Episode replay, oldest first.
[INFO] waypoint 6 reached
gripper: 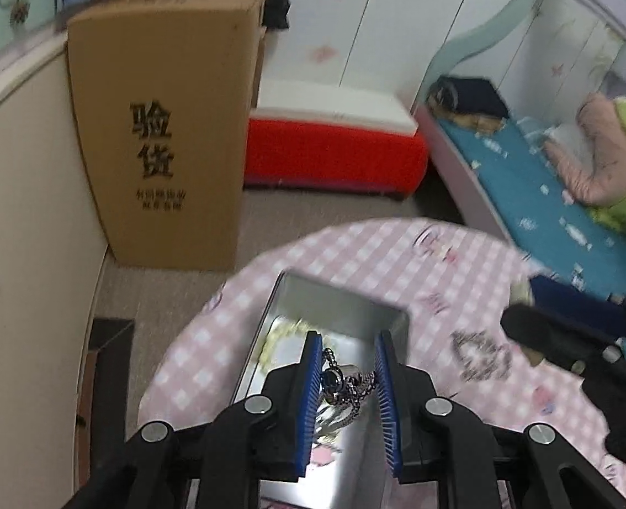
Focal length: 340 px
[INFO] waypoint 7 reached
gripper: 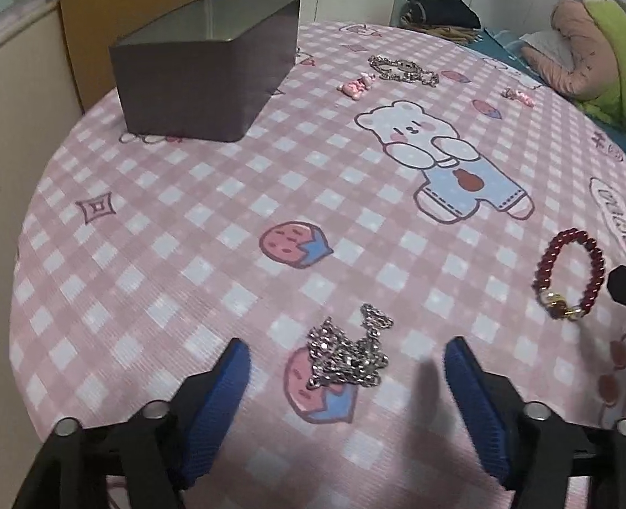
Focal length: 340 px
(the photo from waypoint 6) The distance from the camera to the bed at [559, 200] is 43.3 inches.
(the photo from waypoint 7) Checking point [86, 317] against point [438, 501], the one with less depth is point [438, 501].
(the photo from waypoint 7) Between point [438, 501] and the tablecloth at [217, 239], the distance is 5.7 inches.
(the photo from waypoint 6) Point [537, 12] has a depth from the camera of 41.3 inches.
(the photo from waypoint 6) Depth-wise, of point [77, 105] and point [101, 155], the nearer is point [77, 105].
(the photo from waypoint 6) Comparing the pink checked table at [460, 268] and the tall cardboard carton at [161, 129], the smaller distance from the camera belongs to the pink checked table.
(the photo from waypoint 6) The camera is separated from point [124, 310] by 38.5 inches.
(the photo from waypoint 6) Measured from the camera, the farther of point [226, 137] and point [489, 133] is point [489, 133].
